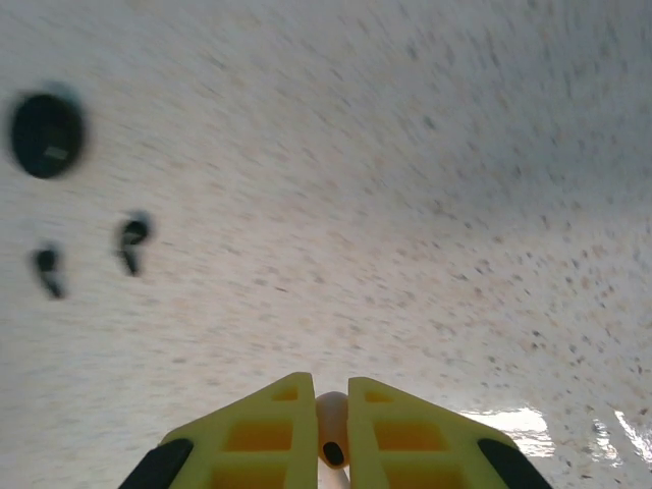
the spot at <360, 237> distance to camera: 7.3 inches
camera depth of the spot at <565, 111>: 6.1 inches
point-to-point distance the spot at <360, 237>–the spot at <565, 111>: 3.8 inches
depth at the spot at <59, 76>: 9.3 inches
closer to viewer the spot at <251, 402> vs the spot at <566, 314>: the spot at <251, 402>
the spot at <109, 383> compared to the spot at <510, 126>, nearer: the spot at <510, 126>
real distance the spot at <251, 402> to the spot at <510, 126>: 5.8 inches
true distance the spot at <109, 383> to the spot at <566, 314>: 9.9 inches
